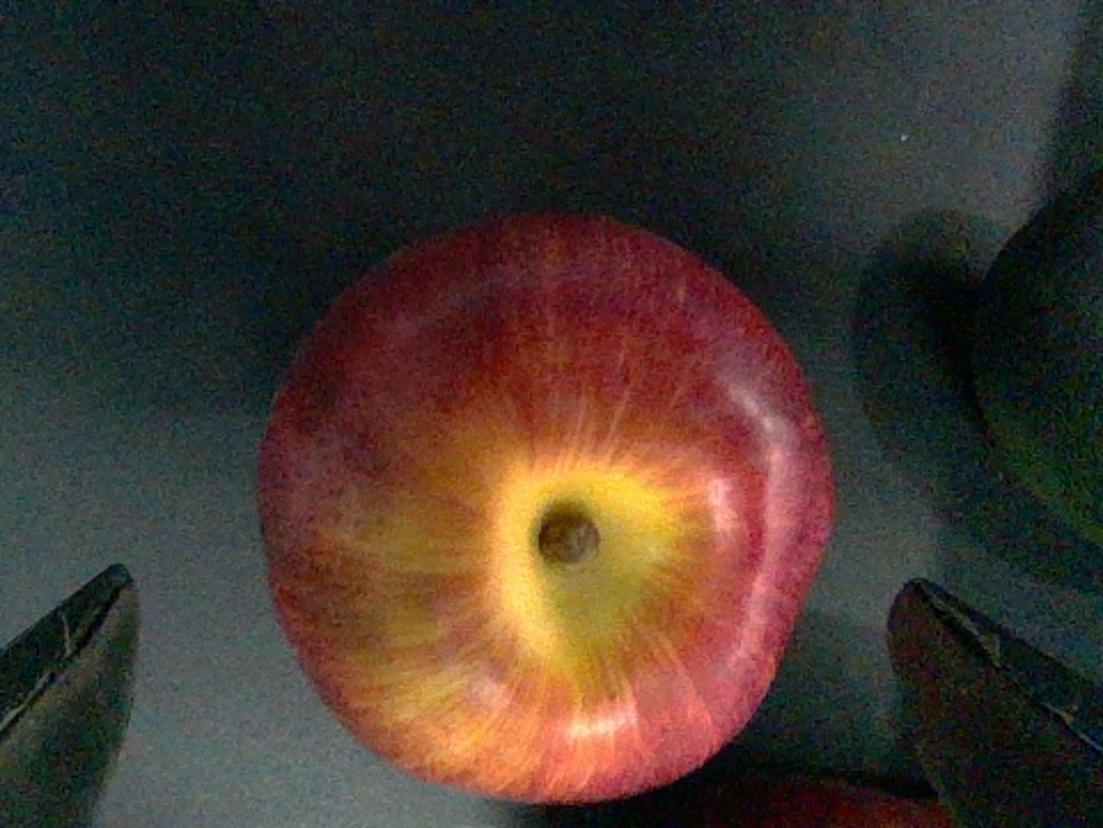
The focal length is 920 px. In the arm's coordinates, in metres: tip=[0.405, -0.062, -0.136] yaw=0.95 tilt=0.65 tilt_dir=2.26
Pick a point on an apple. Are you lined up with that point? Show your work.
Apple: pixel (544, 503)
Going straight down, the gripper lands at: (510, 605)
Error right in the picture ≈ 0.003 m
Error up in the picture ≈ 0.011 m
Picture right, in the arm's axes = (cos(yaw), sin(yaw)) = (cos(0.95), sin(0.95)) = (0.582, 0.813)
Picture up, in the arm's axes = (-sin(yaw), cos(yaw)) = (-0.813, 0.582)
Move = error right × picture right + error up × picture up = 0.003 × (0.582, 0.813) + 0.011 × (-0.813, 0.582) = (-0.007, 0.009) m
New position = tip + move = (0.405, -0.062) + (-0.007, 0.009) = (0.398, -0.053) m
Length of the move = √((-0.007)² + 0.009²) = 0.011 m
Lined up (within 0.02 m)? 0.011 < 0.02, so yes
